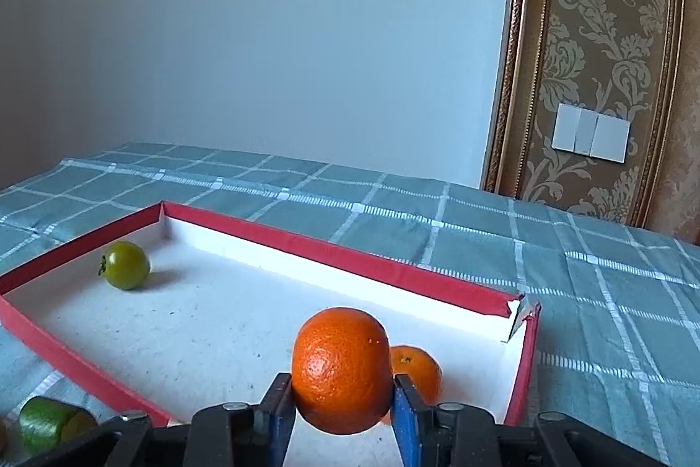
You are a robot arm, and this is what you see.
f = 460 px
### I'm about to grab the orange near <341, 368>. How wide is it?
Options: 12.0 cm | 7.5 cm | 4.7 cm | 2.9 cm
2.9 cm

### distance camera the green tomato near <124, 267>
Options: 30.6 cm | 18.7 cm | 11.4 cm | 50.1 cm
30.6 cm

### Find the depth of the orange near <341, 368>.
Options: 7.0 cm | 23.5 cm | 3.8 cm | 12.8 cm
12.8 cm

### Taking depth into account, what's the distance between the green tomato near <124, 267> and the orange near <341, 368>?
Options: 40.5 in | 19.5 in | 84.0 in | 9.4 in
9.4 in

